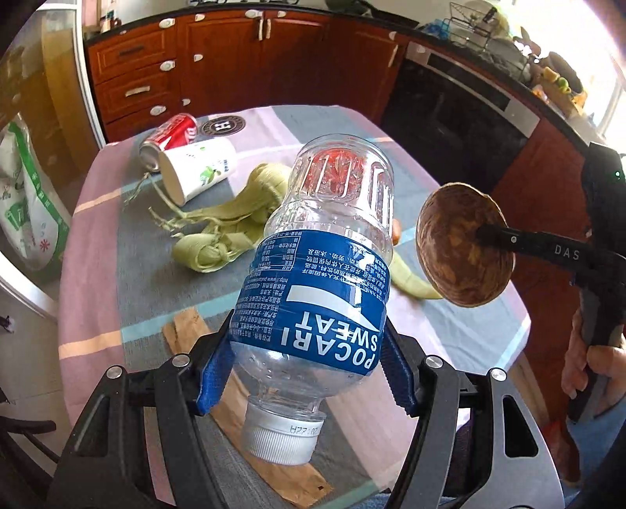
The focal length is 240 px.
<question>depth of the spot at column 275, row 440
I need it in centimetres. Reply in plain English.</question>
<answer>The distance from the camera to the spot at column 275, row 440 is 6.7 centimetres.</answer>
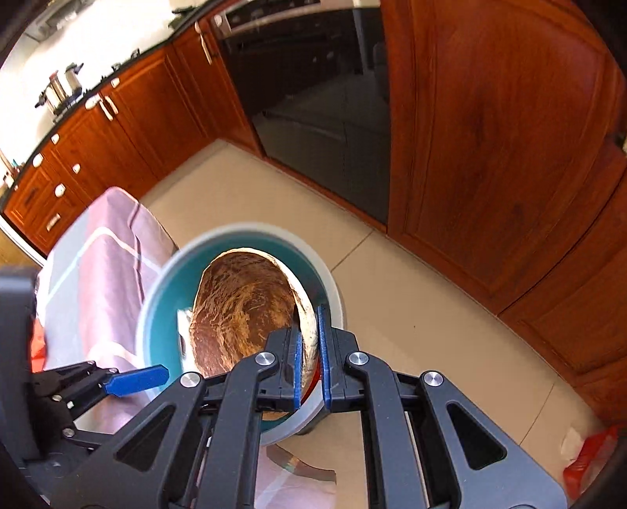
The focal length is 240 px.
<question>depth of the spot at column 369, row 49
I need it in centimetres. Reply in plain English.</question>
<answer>The distance from the camera to the spot at column 369, row 49 is 26.1 centimetres.</answer>
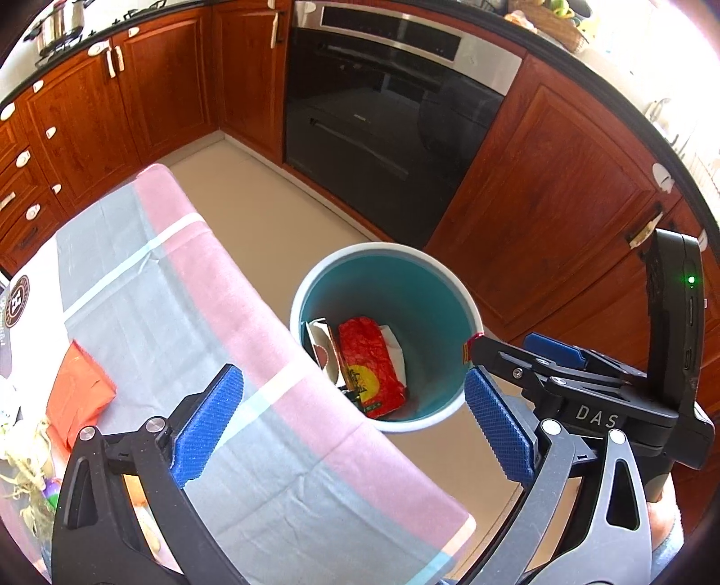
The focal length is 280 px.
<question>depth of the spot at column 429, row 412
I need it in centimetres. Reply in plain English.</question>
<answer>The distance from the camera to the spot at column 429, row 412 is 27.9 centimetres.</answer>
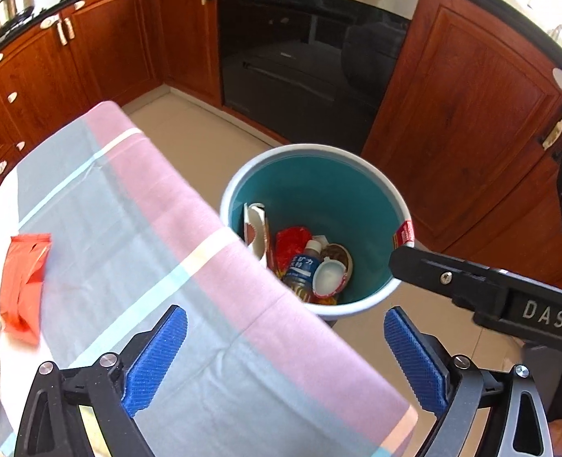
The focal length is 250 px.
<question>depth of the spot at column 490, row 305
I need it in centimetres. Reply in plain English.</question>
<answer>The distance from the camera to the spot at column 490, row 305 is 5.9 centimetres.</answer>
